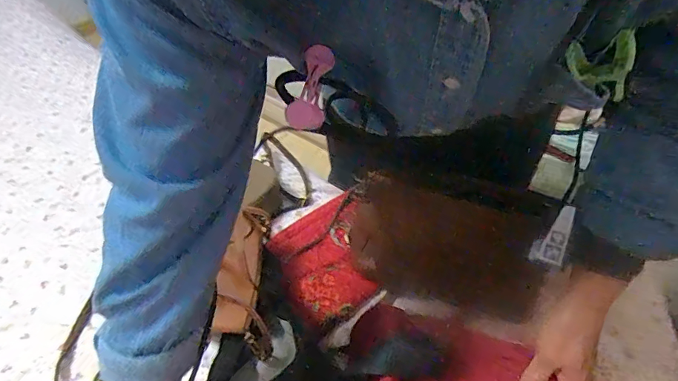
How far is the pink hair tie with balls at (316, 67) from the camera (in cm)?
33.5
